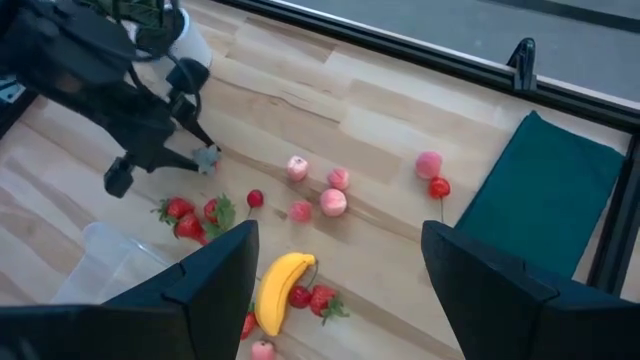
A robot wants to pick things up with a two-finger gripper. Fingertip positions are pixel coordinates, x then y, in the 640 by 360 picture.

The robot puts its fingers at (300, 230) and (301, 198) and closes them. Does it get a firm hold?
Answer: Yes

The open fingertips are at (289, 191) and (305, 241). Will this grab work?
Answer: Yes

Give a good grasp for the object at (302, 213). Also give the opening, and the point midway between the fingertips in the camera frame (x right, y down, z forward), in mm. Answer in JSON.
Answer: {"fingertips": [[301, 198], [303, 229]], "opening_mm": 40, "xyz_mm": [-21, 44, 410]}

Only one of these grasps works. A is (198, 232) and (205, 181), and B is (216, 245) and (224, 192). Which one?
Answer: B

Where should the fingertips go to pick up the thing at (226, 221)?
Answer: [[176, 243], [218, 193]]

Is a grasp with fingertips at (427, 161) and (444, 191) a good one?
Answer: No

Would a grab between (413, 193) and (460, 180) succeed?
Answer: Yes

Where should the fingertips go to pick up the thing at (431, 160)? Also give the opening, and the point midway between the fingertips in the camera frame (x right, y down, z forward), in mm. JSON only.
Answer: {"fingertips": [[422, 149], [449, 205]], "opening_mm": 77, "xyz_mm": [141, -4, 397]}

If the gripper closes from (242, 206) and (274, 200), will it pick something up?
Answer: Yes

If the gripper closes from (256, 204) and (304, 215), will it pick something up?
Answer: No

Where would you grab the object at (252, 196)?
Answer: [[246, 214], [268, 188]]

